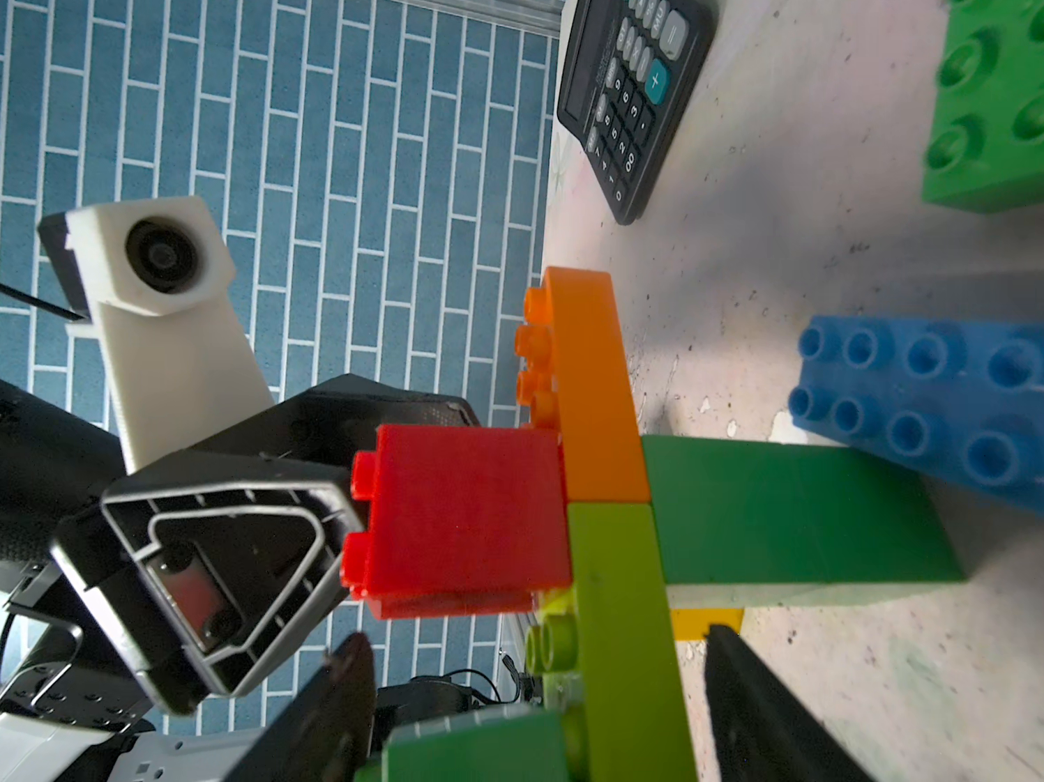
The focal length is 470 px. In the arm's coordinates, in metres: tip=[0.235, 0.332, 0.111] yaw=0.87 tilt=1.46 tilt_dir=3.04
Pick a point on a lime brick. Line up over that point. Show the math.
Lime brick: pixel (614, 597)
Spot straight below the gripper: (947, 653)
Error right in the picture: about 0.013 m (measured in the arm's xy plane; from this camera angle, the point appears left of the landing spot)
Error up in the picture: about 0.008 m
Picture right, in the arm's axes = (cos(yaw), sin(yaw)) = (cos(0.87), sin(0.87)) = (0.645, 0.764)
Picture up, in the arm's axes = (-sin(yaw), cos(yaw)) = (-0.764, 0.645)
Move = error right * picture right + error up * picture up = 0.013 * (0.645, 0.764) + 0.008 * (-0.764, 0.645) = (0.002, 0.015) m
Target = tip + move = (0.235, 0.332) + (0.002, 0.015) = (0.237, 0.347) m
Length of the move = sqrt(0.002^2 + 0.015^2) = 0.015 m
Already lined up (within 0.02 m)? 0.015 < 0.02, so yes
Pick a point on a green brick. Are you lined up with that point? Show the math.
Green brick: pixel (794, 518)
Spot straight below the gripper: (947, 653)
Error right in the picture: about 0.010 m (measured in the arm's xy plane; from this camera angle, the point appears left of the landing spot)
Error up in the picture: about 0.025 m
Picture right, in the arm's axes = (cos(yaw), sin(yaw)) = (cos(0.87), sin(0.87)) = (0.645, 0.764)
Picture up, in the arm's axes = (-sin(yaw), cos(yaw)) = (-0.764, 0.645)
Move = error right * picture right + error up * picture up = 0.010 * (0.645, 0.764) + 0.025 * (-0.764, 0.645) = (-0.013, 0.024) m
Target = tip + move = (0.235, 0.332) + (-0.013, 0.024) = (0.222, 0.356) m
Length of the move = sqrt((-0.013)^2 + 0.024^2) = 0.027 m
Lined up (within 0.02 m)? 0.027 >= 0.02, so no
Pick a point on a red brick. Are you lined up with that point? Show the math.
Red brick: pixel (461, 518)
Spot straight below the gripper: (947, 653)
Error right in the picture: about 0.010 m (measured in the arm's xy plane; from this camera angle, the point appears left of the landing spot)
Error up in the picture: about 0.021 m
Picture right, in the arm's axes = (cos(yaw), sin(yaw)) = (cos(0.87), sin(0.87)) = (0.645, 0.764)
Picture up, in the arm's axes = (-sin(yaw), cos(yaw)) = (-0.764, 0.645)
Move = error right * picture right + error up * picture up = 0.010 * (0.645, 0.764) + 0.021 * (-0.764, 0.645) = (-0.010, 0.021) m
Target = tip + move = (0.235, 0.332) + (-0.010, 0.021) = (0.225, 0.353) m
Length of the move = sqrt((-0.010)^2 + 0.021^2) = 0.023 m
Lined up (within 0.02 m)? 0.023 >= 0.02, so no
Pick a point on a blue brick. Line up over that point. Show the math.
Blue brick: pixel (982, 415)
Spot straight below the gripper: (947, 653)
Error right in the picture: about 0.041 m
Error up in the picture: about 0.038 m
Picture right, in the arm's axes = (cos(yaw), sin(yaw)) = (cos(0.87), sin(0.87)) = (0.645, 0.764)
Picture up, in the arm's axes = (-sin(yaw), cos(yaw)) = (-0.764, 0.645)
Move = error right * picture right + error up * picture up = 0.041 * (0.645, 0.764) + 0.038 * (-0.764, 0.645) = (-0.003, 0.056) m
Target = tip + move = (0.235, 0.332) + (-0.003, 0.056) = (0.232, 0.388) m
Length of the move = sqrt((-0.003)^2 + 0.056^2) = 0.056 m
Already lined up (within 0.02 m)? 0.056 >= 0.02, so no
